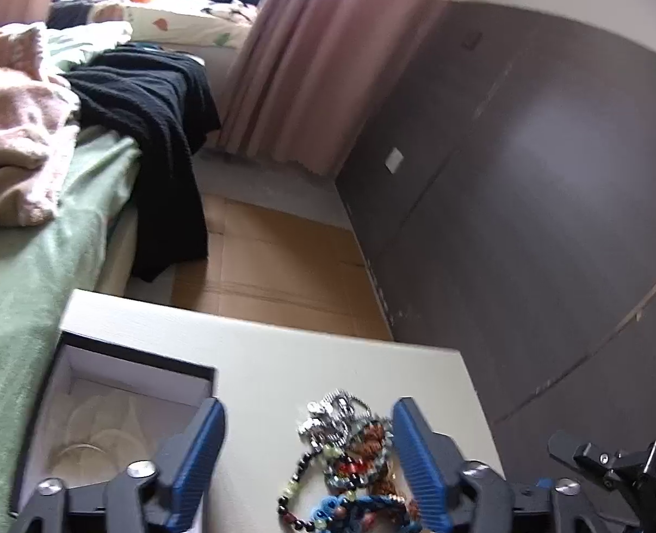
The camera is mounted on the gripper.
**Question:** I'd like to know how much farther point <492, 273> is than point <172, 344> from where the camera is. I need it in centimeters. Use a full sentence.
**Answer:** The distance from the camera to point <492, 273> exceeds that to point <172, 344> by 52.9 centimetres.

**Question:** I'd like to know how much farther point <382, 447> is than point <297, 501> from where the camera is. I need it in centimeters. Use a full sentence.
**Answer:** The distance from the camera to point <382, 447> exceeds that to point <297, 501> by 3.6 centimetres.

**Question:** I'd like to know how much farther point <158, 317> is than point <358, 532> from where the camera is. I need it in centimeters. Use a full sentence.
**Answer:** The distance from the camera to point <158, 317> exceeds that to point <358, 532> by 7.2 centimetres.

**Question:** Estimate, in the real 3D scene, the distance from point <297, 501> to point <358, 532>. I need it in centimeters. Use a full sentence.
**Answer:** Going straight from point <297, 501> to point <358, 532> covers 5.1 centimetres.

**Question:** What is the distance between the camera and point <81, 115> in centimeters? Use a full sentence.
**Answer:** Point <81, 115> appears at a camera distance of 40.0 centimetres.

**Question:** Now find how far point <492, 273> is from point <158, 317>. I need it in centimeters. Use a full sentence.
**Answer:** A string stretched from point <158, 317> to point <492, 273> would measure 76.1 centimetres.

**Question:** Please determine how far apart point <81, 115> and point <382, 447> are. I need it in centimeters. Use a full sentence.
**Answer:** The distance separating point <81, 115> and point <382, 447> is roughly 62.1 centimetres.

